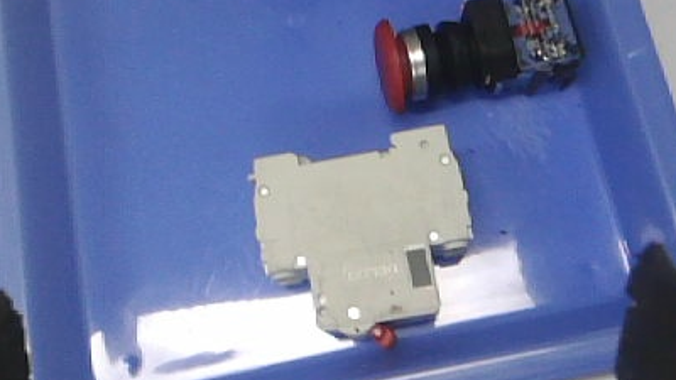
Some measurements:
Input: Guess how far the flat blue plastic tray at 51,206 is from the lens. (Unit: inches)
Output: Approximately 13.3 in.
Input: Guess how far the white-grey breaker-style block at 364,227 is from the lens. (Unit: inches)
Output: Approximately 11.7 in.
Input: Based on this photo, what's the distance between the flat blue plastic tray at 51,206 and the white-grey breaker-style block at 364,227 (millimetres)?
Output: Approximately 131 mm.
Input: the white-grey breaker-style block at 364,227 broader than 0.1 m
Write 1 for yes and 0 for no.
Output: 0
